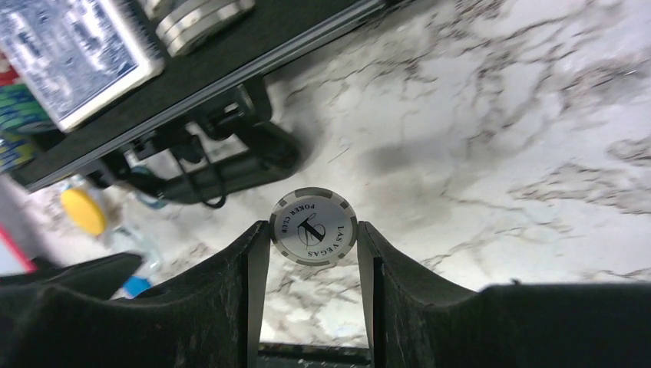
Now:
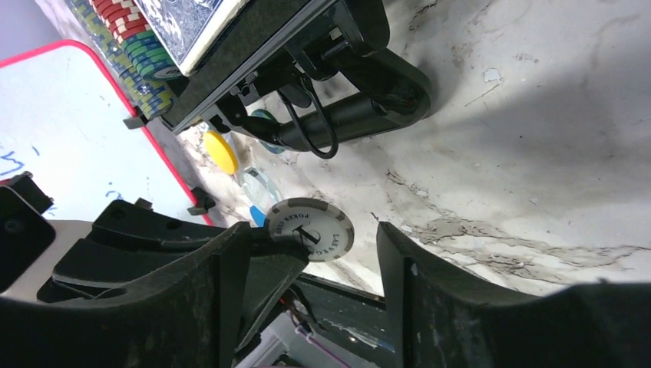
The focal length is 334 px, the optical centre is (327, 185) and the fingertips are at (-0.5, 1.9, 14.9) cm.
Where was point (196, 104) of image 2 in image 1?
[71, 159]
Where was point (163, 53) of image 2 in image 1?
[36, 107]
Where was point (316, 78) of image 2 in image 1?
[214, 139]
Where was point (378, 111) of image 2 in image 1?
[263, 166]
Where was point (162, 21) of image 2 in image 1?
[46, 79]
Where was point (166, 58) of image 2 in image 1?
[39, 113]
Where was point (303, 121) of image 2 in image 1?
[193, 176]
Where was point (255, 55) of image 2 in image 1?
[155, 118]
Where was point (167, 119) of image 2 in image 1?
[22, 175]
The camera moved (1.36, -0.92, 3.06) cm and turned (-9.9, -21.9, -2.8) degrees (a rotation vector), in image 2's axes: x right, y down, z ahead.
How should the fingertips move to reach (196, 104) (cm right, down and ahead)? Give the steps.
In image 1: (71, 159)
Lens distortion: small
With the camera's turn undone = (71, 159) rotated by (9.9, 21.9, 2.8) degrees = (232, 101)
Shift in x = 232 - 196 = 36 px
Pixels from centre = 232 - 327 = -95 px
Depth = (focal length * move right - pixels from centre * move ahead) / shift = (334 * 1.36 - (-95) * 3.06) / 36 = (454.24 - (-290.7)) / 36 = 744.94 / 36 = 20.7 cm
Right of the camera = (x - centre x) * depth / focal length = (196 - 327) * 20.7 / 334 = -8.1 cm
Down from the camera = (y - centre y) * depth / focal length = (104 - 185) * 20.7 / 334 = -5.0 cm
Offset = (right, down, depth) - fingertips = (-8.1, -5.0, 20.7) - (-0.5, 1.9, 14.9) = (-7.6, -6.9, 5.8) cm
Between the fingers? no
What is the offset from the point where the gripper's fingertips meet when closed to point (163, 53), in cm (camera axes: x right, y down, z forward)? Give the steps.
In image 1: (36, 107)
Lens distortion: small
With the camera's turn undone = (36, 107) rotated by (9.9, 21.9, 2.8) degrees = (207, 57)
Shift in x = 207 - 163 = 44 px
Pixels from centre = 207 - 327 = -120 px
Depth = (focal length * move right - pixels from centre * move ahead) / shift = (334 * 1.36 - (-120) * 3.06) / 44 = (454.24 - (-367.2)) / 44 = 821.44 / 44 = 18.7 cm
Right of the camera: about -9.3 cm
Down from the camera: about -7.5 cm
Offset = (right, down, depth) - fingertips = (-9.3, -7.5, 18.7) - (-0.5, 1.9, 14.9) = (-8.8, -9.4, 3.8) cm
Between the fingers? no
